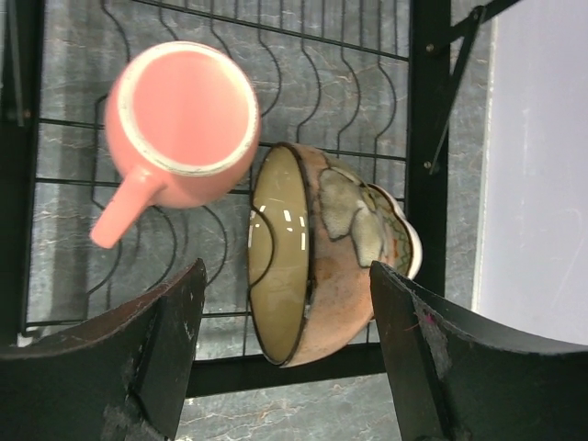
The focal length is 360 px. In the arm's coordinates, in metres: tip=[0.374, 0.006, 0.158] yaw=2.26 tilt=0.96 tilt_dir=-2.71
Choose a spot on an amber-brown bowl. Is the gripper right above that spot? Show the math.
Amber-brown bowl: pixel (322, 224)
Where the gripper would land: (227, 256)
Gap right in the image: about 0.017 m
Gap up in the image: about 0.019 m
Image right, in the arm's axes = (cos(yaw), sin(yaw)) = (cos(2.26), sin(2.26)) = (-0.636, 0.772)
Image up, in the arm's axes = (-sin(yaw), cos(yaw)) = (-0.772, -0.636)
Move = gap right * image right + gap up * image up = 0.017 * (-0.636, 0.772) + 0.019 * (-0.772, -0.636) = (-0.025, 0.001) m
Goal = tip + move = (0.374, 0.006) + (-0.025, 0.001) = (0.349, 0.007) m
Length of the move = sqrt((-0.025)^2 + 0.001^2) = 0.025 m
Lined up (within 0.02 m)? 0.025 >= 0.02, so no
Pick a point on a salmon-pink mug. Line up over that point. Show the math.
Salmon-pink mug: pixel (182, 123)
Where the gripper would land: (227, 256)
Gap right in the image: about -0.042 m
Gap up in the image: about 0.063 m
Image right, in the arm's axes = (cos(yaw), sin(yaw)) = (cos(2.26), sin(2.26)) = (-0.636, 0.772)
Image up, in the arm's axes = (-sin(yaw), cos(yaw)) = (-0.772, -0.636)
Move = gap right * image right + gap up * image up = -0.042 * (-0.636, 0.772) + 0.063 * (-0.772, -0.636) = (-0.022, -0.072) m
Goal = tip + move = (0.374, 0.006) + (-0.022, -0.072) = (0.352, -0.066) m
Length of the move = sqrt((-0.022)^2 + (-0.072)^2) = 0.075 m
Lined up to begin with (within 0.02 m)? 0.075 >= 0.02, so no
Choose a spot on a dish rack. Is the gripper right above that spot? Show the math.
Dish rack: pixel (340, 89)
Where the gripper would land: (227, 256)
Gap right in the image: about 0.098 m
Gap up in the image: about 0.146 m
Image right, in the arm's axes = (cos(yaw), sin(yaw)) = (cos(2.26), sin(2.26)) = (-0.636, 0.772)
Image up, in the arm's axes = (-sin(yaw), cos(yaw)) = (-0.772, -0.636)
Move = gap right * image right + gap up * image up = 0.098 * (-0.636, 0.772) + 0.146 * (-0.772, -0.636) = (-0.175, -0.017) m
Goal = tip + move = (0.374, 0.006) + (-0.175, -0.017) = (0.199, -0.011) m
Length of the move = sqrt((-0.175)^2 + (-0.017)^2) = 0.176 m
Lined up (within 0.02 m)? 0.176 >= 0.02, so no
